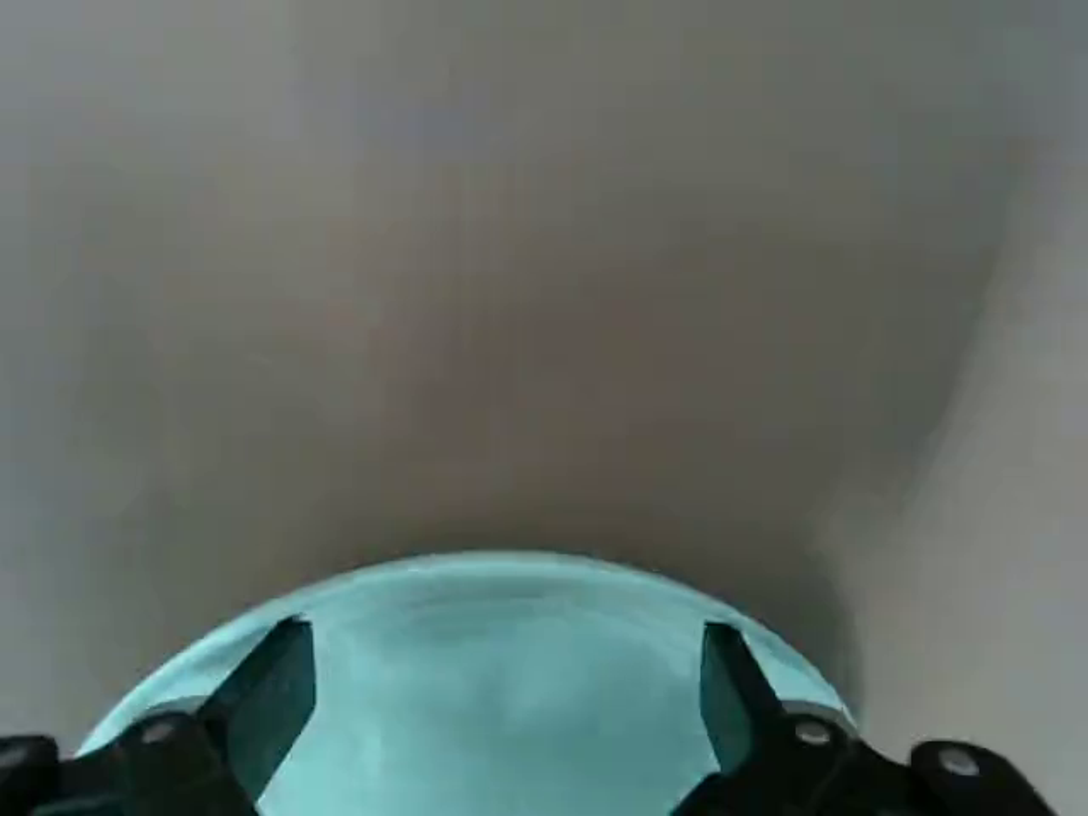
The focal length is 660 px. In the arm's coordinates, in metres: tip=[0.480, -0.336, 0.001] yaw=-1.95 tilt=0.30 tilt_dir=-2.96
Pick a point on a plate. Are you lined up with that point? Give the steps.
Plate: pixel (510, 653)
Where the gripper would land: (512, 631)
Error right in the image ~ 0.000 m
Error up in the image ~ -0.004 m
Image right, in the arm's axes = (cos(yaw), sin(yaw)) = (cos(-1.95), sin(-1.95)) = (-0.370, -0.929)
Image up, in the arm's axes = (-sin(yaw), cos(yaw)) = (0.929, -0.370)
Move = error right * image right + error up * image up = 0.000 * (-0.370, -0.929) + (-0.004) * (0.929, -0.370) = (-0.004, 0.001) m
Goal = tip + move = (0.480, -0.336) + (-0.004, 0.001) = (0.476, -0.335) m
Length of the move = sqrt((-0.004)**2 + 0.001**2) = 0.004 m
Lined up (within 0.02 m)? 0.004 < 0.02, so yes
